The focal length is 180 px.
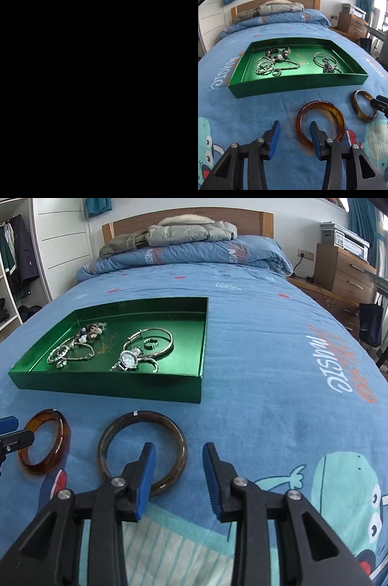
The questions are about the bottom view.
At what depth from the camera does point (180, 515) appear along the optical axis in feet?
0.35

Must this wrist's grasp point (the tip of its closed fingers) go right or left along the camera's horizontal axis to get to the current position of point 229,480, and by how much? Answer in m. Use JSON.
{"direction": "right", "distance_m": 0.026}

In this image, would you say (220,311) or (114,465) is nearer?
(114,465)

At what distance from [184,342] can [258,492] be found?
0.22m

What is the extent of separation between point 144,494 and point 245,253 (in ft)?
4.22

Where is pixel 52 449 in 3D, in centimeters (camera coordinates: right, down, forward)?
(-12.9, 5.2, 12.5)

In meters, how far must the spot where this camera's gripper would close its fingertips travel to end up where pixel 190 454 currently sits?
0.01

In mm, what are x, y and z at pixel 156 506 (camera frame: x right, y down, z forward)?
(-26, 82, 110)

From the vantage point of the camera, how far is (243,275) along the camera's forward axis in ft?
2.21

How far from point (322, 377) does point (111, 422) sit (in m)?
0.25

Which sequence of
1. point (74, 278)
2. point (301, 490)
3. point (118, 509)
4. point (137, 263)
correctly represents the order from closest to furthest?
point (118, 509) → point (301, 490) → point (137, 263) → point (74, 278)

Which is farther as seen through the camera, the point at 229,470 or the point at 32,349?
the point at 32,349

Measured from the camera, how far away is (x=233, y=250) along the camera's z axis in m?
0.89

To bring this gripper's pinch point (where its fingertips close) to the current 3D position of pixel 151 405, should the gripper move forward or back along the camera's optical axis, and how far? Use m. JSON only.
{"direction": "forward", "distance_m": 0.045}

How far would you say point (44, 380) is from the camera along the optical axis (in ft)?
0.57

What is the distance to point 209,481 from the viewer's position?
91mm

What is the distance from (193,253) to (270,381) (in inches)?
45.02

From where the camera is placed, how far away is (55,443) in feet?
0.43

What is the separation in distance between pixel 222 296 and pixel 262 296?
12.3 centimetres

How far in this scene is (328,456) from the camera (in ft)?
0.41

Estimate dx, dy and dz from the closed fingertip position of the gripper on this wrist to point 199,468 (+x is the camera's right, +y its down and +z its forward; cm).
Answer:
(1.4, 1.7, 0.3)

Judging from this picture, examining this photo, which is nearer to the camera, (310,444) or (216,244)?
(310,444)

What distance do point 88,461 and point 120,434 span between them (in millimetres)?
39

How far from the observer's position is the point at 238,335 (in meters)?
0.27

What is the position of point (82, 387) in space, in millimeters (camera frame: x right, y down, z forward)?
(-123, -6, 177)

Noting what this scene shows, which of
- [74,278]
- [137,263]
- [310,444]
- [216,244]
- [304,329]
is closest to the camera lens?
[310,444]

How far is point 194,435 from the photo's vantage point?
0.492ft
